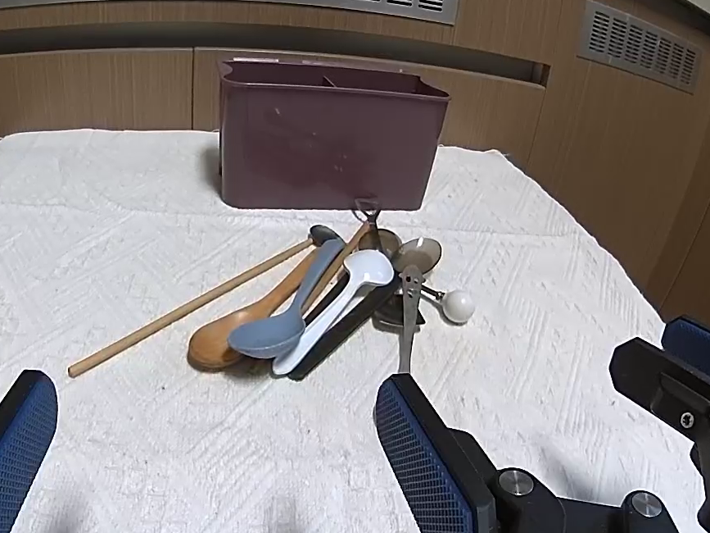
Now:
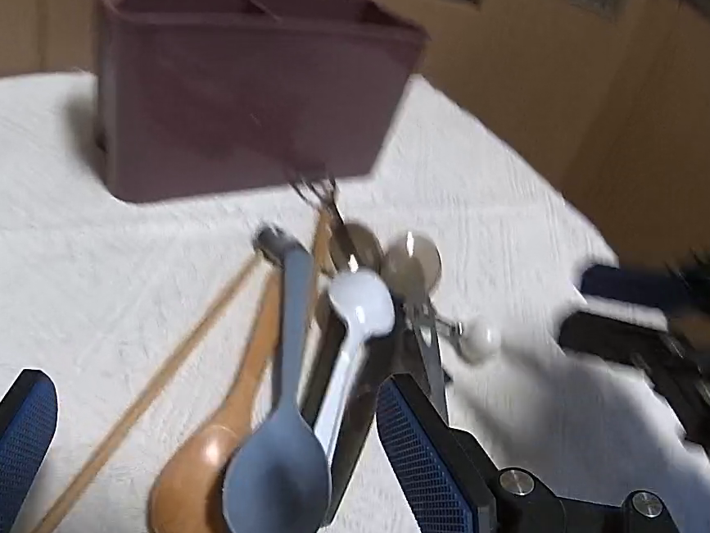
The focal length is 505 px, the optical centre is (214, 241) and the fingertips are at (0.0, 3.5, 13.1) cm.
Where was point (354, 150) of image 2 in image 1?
[400, 185]
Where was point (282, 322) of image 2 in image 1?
[307, 271]
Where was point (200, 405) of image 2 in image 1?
[242, 304]
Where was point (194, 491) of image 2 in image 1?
[219, 340]
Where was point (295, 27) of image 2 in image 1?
[351, 92]
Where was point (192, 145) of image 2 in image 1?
[279, 176]
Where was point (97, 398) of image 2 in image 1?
[181, 294]
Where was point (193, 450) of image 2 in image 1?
[225, 321]
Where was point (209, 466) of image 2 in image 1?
[231, 329]
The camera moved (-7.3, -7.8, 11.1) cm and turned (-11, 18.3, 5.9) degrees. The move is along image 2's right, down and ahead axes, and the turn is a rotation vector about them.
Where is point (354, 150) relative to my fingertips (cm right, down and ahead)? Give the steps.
In image 1: (400, 185)
Lens distortion: small
Corrected for the turn = (400, 185) rotated by (11, -18.3, -5.9) degrees = (223, 79)
Parallax in x = 223 - 354 = -131 px
Pixels from centre = 223 - 214 = 9 px
Depth = (focal length · move right - pixels from centre · move ahead) / parallax = (505 · (-7.3) - 9 · 11.1) / (-131) = (-3686.5 - 99.9) / (-131) = -3786.4 / (-131) = 28.9 cm
Right of the camera ≈ 8.3 cm
Down from the camera ≈ -5.4 cm
From the fingertips = (right, down, depth) - fingertips = (8.3, -5.4, 28.9) - (0.0, 3.5, 13.1) = (8.3, -8.9, 15.8) cm
Would the fingertips close on that exact spot? no
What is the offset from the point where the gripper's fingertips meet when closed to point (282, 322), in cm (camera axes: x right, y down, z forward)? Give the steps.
In image 1: (307, 271)
Lens distortion: small
Corrected for the turn = (307, 271) rotated by (11, -18.3, -5.9) degrees = (142, 172)
Parallax in y = 172 - 322 = -150 px
Pixels from centre = 172 - 241 = -69 px
Depth = (focal length · move down - pixels from centre · move ahead) / parallax = (505 · (-7.8) - (-69) · 11.1) / (-150) = (-3939 - (-765.9)) / (-150) = -3173.1 / (-150) = 21.2 cm
Right of the camera = (x - centre x) · depth / focal length = (282 - 214) · 21.2 / 505 = 2.9 cm
Down from the camera = (y - centre y) · depth / focal length = (322 - 241) · 21.2 / 505 = 3.4 cm
From the fingertips = (right, down, depth) - fingertips = (2.9, 3.4, 21.2) - (0.0, 3.5, 13.1) = (2.9, -0.1, 8.1) cm
Would the fingertips close on that exact spot? no
